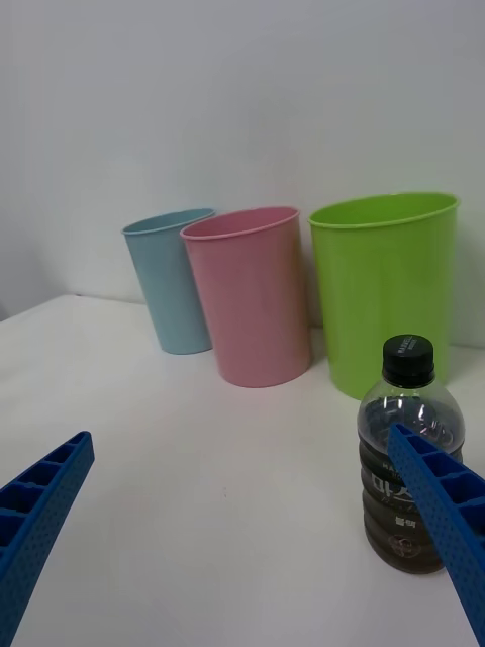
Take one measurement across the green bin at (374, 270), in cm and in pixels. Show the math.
Real span: about 14.2 cm
Opposite edges: (320, 303), (450, 286)
Span in pixels = sqrt((450 - 320)^2 + (303 - 286)^2) = 131 px
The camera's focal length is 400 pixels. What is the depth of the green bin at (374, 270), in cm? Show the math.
Distance from the camera = focal length * real span / span in pixels = 400 * 14.2 / 131 = 43.4 cm
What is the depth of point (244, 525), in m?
0.361
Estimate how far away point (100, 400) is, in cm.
60.3
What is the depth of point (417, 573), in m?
0.291
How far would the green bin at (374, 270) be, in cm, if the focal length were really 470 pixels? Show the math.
Distance from the camera = focal length * real span / span in pixels = 470 * 14.2 / 131 = 50.9 cm
